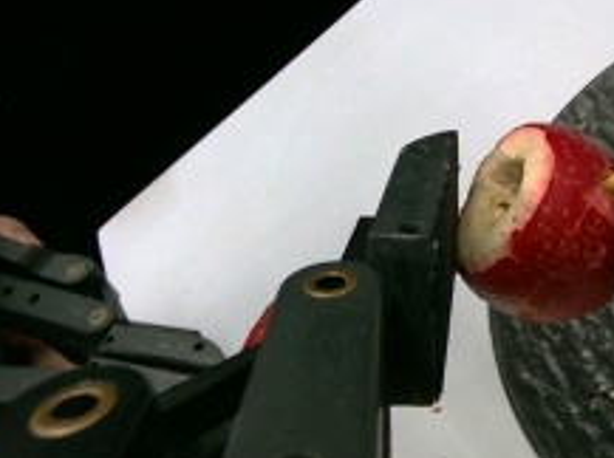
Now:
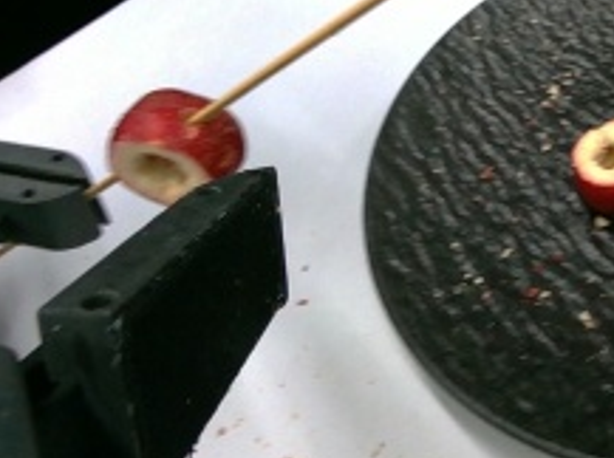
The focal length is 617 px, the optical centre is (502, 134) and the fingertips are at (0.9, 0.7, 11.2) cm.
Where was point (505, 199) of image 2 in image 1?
out of view
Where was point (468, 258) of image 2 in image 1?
[599, 368]
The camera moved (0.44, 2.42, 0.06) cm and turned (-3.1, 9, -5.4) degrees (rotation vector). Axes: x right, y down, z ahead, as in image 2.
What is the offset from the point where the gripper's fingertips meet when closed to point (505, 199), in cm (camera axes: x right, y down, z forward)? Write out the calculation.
In image 1: out of view, so can't triangulate
Estimated depth ≈ 21.1 cm
Right of the camera = (x - centre x) · depth / focal length = (505 - 502) · 21.1 / 617 = 0.1 cm
Down from the camera = (y - centre y) · depth / focal length = (199 - 134) · 21.1 / 617 = 2.2 cm
From the fingertips = (right, down, depth) - fingertips = (0.1, 2.2, 21.1) - (0.9, 0.7, 11.2) = (-0.8, 1.5, 9.9) cm
Would closing now pinch that exact spot? no
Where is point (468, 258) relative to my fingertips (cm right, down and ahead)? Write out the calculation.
In image 1: (599, 368)
Lens distortion: small
Without the rotation = (599, 368) rotated by (3.1, -9, 5.4) degrees = (480, 332)
Shift in y = 332 - 258 = 74 px
Pixels from centre = 332 - 134 = 198 px
Depth = (focal length · move down - pixels from centre · move ahead) / shift = (617 · 2.42 - 198 · 0.06) / 74 = (1493.14 - 11.88) / 74 = 1481.26 / 74 = 20.0 cm
Right of the camera = (x - centre x) · depth / focal length = (468 - 502) · 20.0 / 617 = -1.1 cm
Down from the camera = (y - centre y) · depth / focal length = (258 - 134) · 20.0 / 617 = 4.0 cm
From the fingertips = (right, down, depth) - fingertips = (-1.1, 4.0, 20.0) - (0.9, 0.7, 11.2) = (-2.0, 3.3, 8.8) cm
Would closing now pinch that exact spot? no
